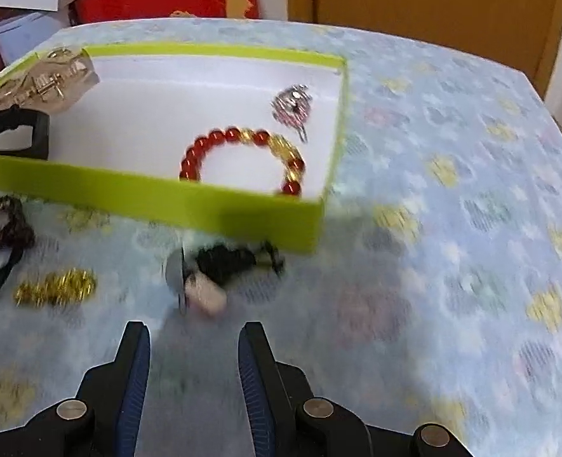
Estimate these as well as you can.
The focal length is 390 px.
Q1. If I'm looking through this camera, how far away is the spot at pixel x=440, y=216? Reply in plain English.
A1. The picture puts the spot at pixel x=440, y=216 at a depth of 19.9 cm.

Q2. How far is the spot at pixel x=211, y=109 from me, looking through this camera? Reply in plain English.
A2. The distance from the camera to the spot at pixel x=211, y=109 is 25.8 cm.

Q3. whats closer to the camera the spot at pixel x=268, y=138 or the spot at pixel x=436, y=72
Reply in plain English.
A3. Between the spot at pixel x=268, y=138 and the spot at pixel x=436, y=72, the one closer to the camera is the spot at pixel x=268, y=138.

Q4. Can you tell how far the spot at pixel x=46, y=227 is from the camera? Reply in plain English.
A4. The range from the camera to the spot at pixel x=46, y=227 is 18.1 cm.

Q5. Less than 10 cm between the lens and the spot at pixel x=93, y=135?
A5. no

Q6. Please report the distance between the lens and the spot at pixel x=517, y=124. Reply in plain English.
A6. Seen from the camera, the spot at pixel x=517, y=124 lies at a depth of 27.5 cm.

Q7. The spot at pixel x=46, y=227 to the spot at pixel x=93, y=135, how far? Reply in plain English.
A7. The 3D distance between the spot at pixel x=46, y=227 and the spot at pixel x=93, y=135 comes to 8.4 cm.

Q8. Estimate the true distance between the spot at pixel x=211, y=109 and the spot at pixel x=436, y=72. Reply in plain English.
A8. Measured in 3D, the distance from the spot at pixel x=211, y=109 to the spot at pixel x=436, y=72 is 21.5 cm.

